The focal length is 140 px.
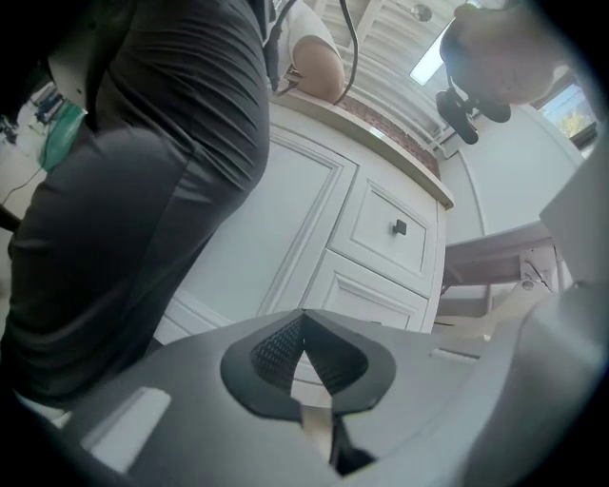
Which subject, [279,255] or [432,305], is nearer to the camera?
[279,255]

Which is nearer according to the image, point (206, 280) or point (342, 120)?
point (206, 280)

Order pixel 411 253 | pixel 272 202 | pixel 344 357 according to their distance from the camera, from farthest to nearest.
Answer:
pixel 411 253
pixel 272 202
pixel 344 357

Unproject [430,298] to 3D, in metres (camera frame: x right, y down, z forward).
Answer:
(0.302, 0.137, 0.267)

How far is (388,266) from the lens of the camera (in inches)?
10.14

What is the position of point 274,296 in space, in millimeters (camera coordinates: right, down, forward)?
(-46, 82, 205)

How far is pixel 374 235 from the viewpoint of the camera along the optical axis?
268 millimetres

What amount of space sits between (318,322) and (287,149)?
12.59 inches

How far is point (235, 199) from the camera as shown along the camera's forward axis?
0.489 feet

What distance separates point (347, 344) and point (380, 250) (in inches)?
9.38

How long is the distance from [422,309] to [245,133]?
1.459 ft

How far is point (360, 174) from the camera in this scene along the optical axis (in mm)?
298

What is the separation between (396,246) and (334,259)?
151mm

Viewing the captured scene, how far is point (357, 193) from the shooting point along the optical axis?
28.2cm

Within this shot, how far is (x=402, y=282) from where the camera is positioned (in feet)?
0.842

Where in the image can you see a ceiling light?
(424, 64)

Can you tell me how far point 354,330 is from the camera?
73 mm

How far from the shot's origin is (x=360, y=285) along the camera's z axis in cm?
23.5
